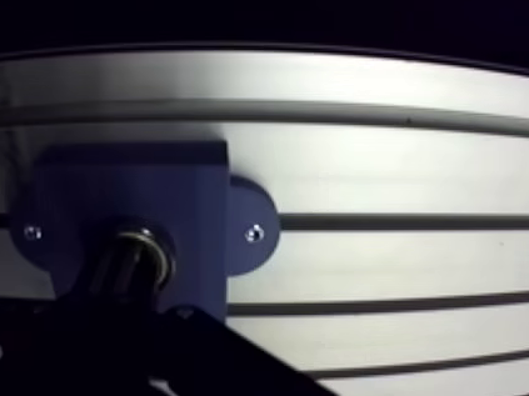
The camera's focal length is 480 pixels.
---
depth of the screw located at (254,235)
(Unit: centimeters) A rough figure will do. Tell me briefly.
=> 20 centimetres, roughly.
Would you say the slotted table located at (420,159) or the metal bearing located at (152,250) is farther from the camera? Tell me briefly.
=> The slotted table is further away.
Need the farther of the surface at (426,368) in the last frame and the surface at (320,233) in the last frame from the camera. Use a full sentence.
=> The more distant is the surface at (426,368) in the last frame.
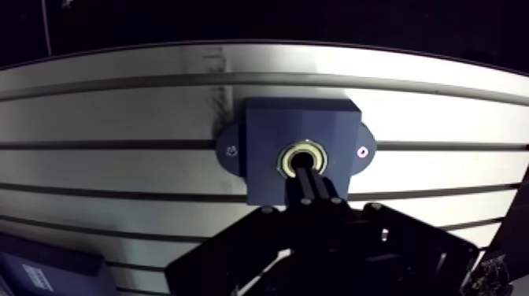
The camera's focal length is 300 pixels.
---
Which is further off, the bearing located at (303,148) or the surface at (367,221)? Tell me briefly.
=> That's the bearing located at (303,148).
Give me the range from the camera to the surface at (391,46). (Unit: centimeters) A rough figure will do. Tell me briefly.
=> About 19 centimetres.
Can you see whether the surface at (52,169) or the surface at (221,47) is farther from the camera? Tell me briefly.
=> The surface at (52,169), by depth.
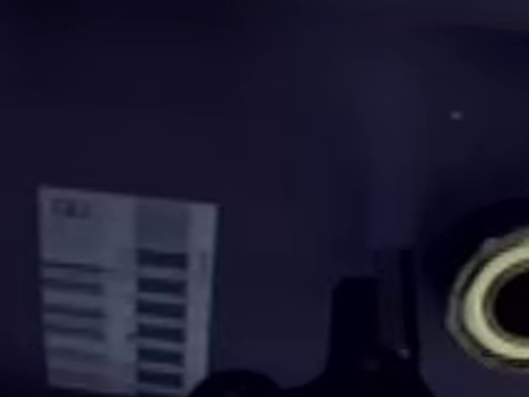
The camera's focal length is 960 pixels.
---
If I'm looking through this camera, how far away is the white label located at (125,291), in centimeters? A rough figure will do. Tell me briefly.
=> That's 20 centimetres.
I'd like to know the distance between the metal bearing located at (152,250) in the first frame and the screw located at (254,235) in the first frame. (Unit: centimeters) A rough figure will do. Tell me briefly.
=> Looks like 5 centimetres.
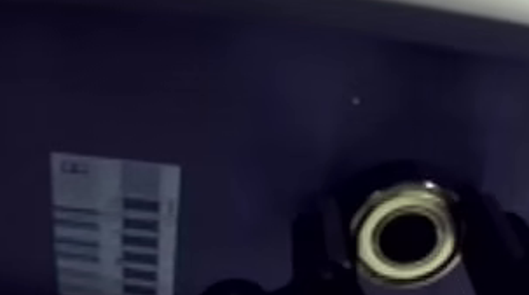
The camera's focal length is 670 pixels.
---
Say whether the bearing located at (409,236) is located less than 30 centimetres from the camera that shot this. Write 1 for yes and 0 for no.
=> 1
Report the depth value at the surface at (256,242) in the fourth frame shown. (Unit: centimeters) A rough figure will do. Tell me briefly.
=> It's roughly 19 centimetres from the lens.
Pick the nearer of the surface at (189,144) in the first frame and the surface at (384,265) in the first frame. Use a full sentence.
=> The surface at (189,144) in the first frame is the nearer one.
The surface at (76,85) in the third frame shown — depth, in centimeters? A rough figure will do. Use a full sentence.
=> The camera is 18 centimetres from the surface at (76,85) in the third frame shown.
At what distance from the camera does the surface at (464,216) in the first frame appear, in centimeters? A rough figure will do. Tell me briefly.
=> Its depth is about 22 centimetres.
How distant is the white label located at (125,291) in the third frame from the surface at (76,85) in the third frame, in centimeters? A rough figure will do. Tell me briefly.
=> They're about 4 centimetres apart.
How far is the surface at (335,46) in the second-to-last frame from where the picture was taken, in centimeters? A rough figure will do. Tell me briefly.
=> Looks like 17 centimetres.
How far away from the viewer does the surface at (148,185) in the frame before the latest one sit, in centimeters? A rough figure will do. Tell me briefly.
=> It's about 19 centimetres away.
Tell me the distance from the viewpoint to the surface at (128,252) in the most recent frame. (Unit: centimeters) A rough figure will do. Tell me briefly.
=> It's 19 centimetres away.
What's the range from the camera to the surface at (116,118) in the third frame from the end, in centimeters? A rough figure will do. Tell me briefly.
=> Somewhere near 21 centimetres.
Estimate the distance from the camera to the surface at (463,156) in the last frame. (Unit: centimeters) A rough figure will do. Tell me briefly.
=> I'd say 18 centimetres.
